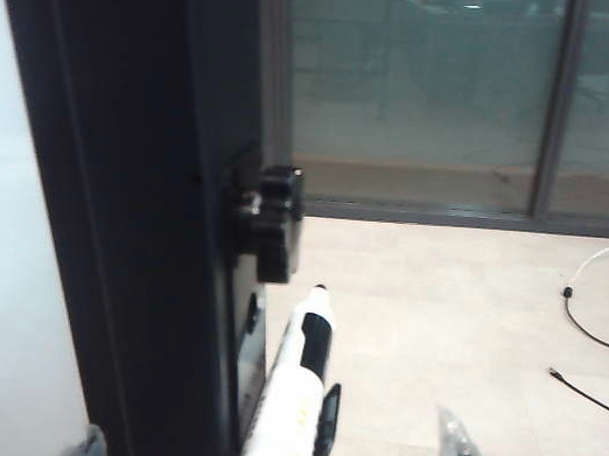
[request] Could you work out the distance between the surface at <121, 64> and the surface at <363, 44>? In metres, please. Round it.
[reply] Roughly 2.0 m in a straight line.
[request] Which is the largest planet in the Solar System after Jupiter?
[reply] Saturn
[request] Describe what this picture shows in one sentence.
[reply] A white and black marker points upward beside a dark upright frame with a black knob, with a pale floor, loose cables and framed glass panels behind.
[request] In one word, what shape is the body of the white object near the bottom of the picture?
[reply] Cylindrical
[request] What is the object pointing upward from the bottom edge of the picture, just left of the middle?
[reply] A white and black marker
